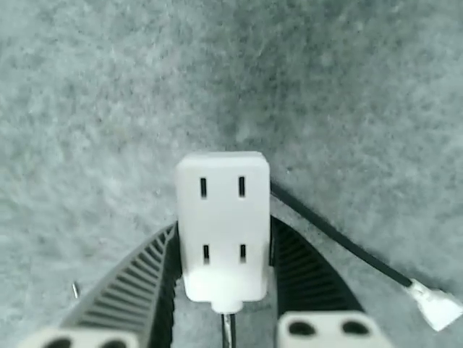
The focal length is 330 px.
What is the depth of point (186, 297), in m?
0.202
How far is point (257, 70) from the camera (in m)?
0.139
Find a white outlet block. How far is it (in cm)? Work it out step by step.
Pixel: (223, 218)
Opposite edges: (179, 234), (270, 232)
Apparent span = √((270 − 179)² + (234 − 232)²) = 91 px
Physical span ≈ 3.2 cm
Depth = focal length × physical span ÷ apparent span = 330 × 3.2 ÷ 91 = 11.6 cm
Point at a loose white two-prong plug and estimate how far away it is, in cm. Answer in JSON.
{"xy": [438, 308], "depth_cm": 19.3}
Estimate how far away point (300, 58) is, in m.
0.136
